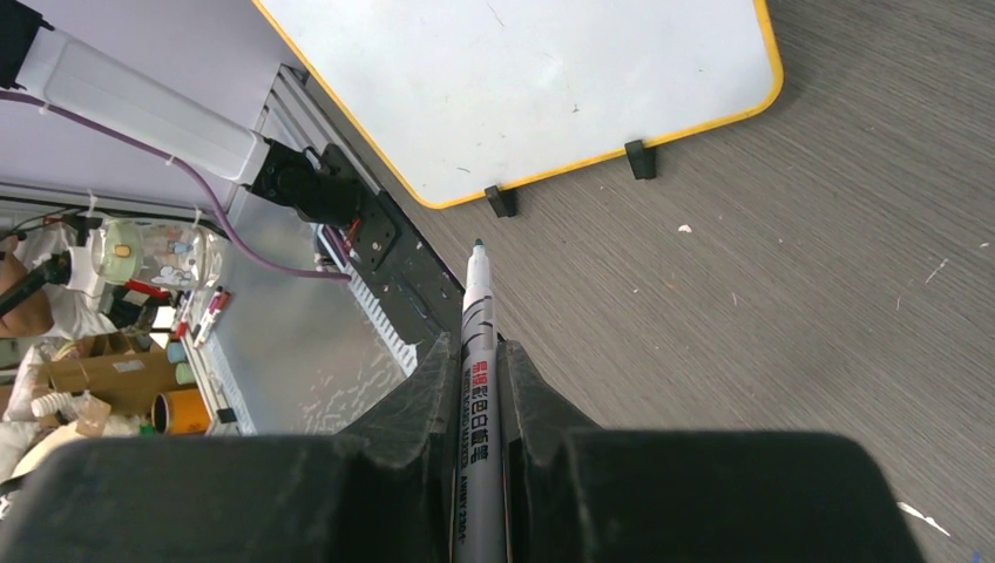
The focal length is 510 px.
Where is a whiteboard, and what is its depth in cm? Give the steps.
Pixel: (499, 93)
Edge pixels: (338, 104), (769, 104)
Apparent span = 769 - 338 = 431 px
True span ≈ 35.9 cm
Depth = focal length × true span / apparent span = 510 × 35.9 / 431 = 42.5 cm
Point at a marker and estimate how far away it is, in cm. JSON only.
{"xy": [478, 527], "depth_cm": 8.8}
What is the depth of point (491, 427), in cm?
10.9
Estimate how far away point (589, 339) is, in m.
0.446
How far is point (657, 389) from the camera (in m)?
0.407
